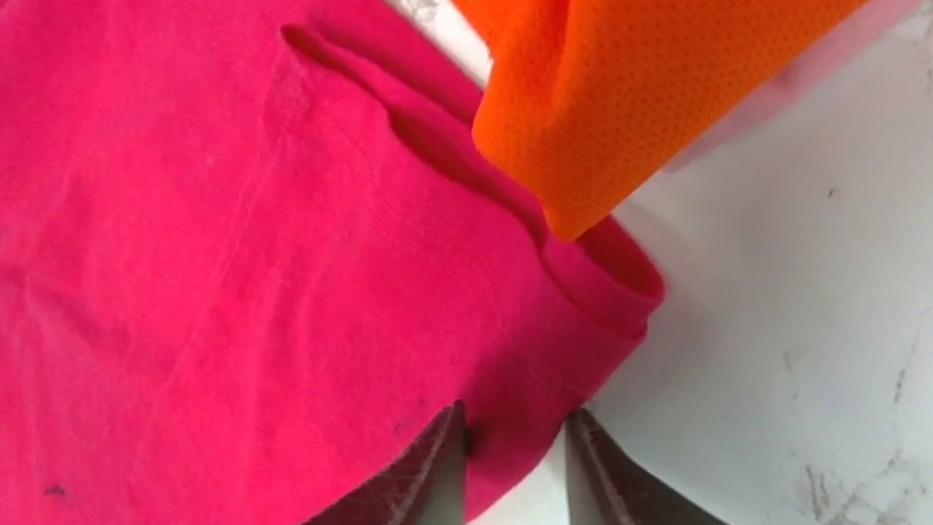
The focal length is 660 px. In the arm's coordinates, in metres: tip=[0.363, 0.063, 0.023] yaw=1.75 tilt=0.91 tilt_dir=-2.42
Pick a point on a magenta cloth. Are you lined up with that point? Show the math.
Magenta cloth: pixel (264, 257)
Where the gripper would land, going straight down: (532, 418)
Error right in the picture ~ -0.096 m
Error up in the picture ~ 0.039 m
Picture right, in the arm's axes = (cos(yaw), sin(yaw)) = (cos(1.75), sin(1.75)) = (-0.178, 0.984)
Picture up, in the arm's axes = (-sin(yaw), cos(yaw)) = (-0.984, -0.178)
Move = error right * picture right + error up * picture up = -0.096 * (-0.178, 0.984) + 0.039 * (-0.984, -0.178) = (-0.021, -0.101) m
Target = tip + move = (0.363, 0.063) + (-0.021, -0.101) = (0.342, -0.038) m
Distance to move = sqrt((-0.021)**2 + (-0.101)**2) = 0.103 m
Lined up (within 0.02 m)? 0.103 >= 0.02, so no
